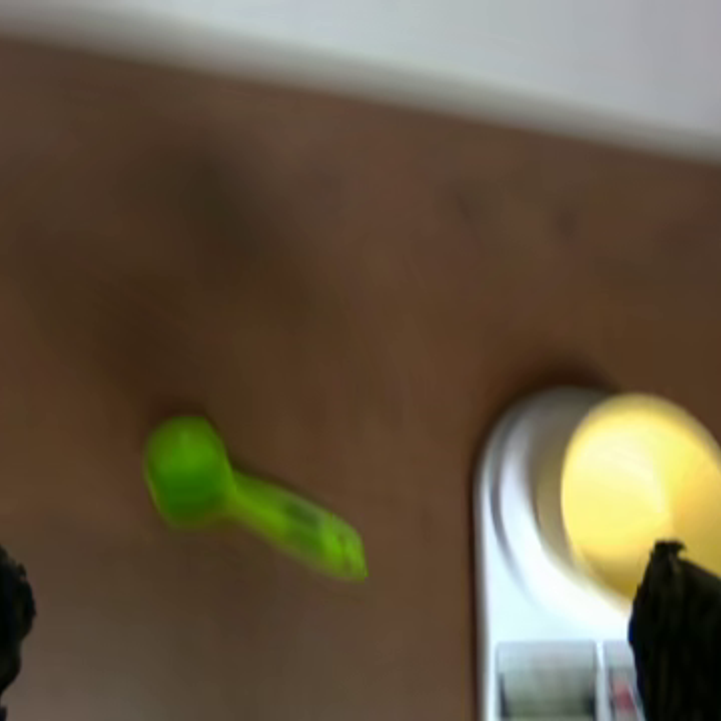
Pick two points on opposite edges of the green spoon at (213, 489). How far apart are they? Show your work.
Actual size ≈ 13.6 cm
Opposite edges: (149, 442), (327, 574)
Apparent size = √((327 − 149)² + (574 − 442)²) = 222 px
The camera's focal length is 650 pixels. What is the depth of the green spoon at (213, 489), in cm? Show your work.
Distance from the camera = focal length × actual size ÷ apparent size = 650 × 13.6 ÷ 222 = 39.8 cm
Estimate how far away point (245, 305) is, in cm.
44.5
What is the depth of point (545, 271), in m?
0.521
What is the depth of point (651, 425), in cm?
39.0
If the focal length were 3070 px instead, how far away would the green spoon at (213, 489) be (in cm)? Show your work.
Distance from the camera = focal length × actual size ÷ apparent size = 3070 × 13.6 ÷ 222 = 188.1 cm
